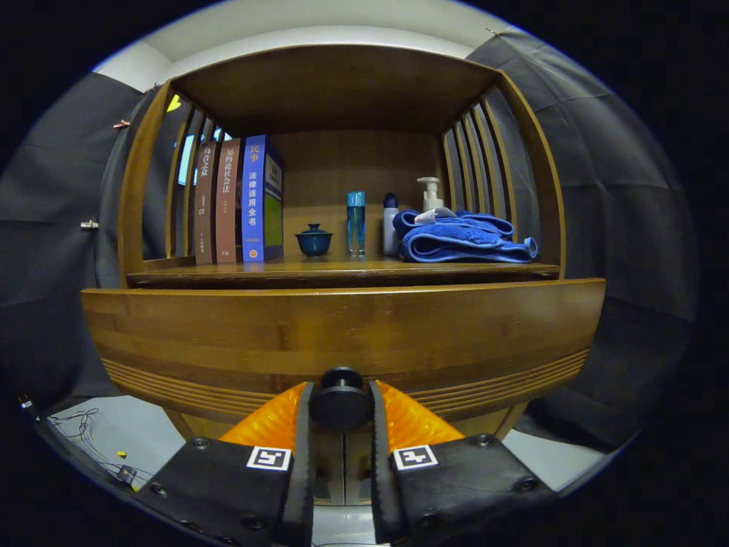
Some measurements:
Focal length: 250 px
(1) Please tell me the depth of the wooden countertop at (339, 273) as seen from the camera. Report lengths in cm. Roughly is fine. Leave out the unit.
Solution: 21
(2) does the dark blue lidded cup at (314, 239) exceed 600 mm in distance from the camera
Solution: no
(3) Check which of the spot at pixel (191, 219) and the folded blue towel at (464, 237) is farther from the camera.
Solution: spot at pixel (191, 219)
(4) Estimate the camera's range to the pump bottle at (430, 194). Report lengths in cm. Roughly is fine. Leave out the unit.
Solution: 48
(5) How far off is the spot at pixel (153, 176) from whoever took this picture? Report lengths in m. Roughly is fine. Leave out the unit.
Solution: 0.73
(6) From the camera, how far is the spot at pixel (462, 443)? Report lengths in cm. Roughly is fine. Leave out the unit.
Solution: 6
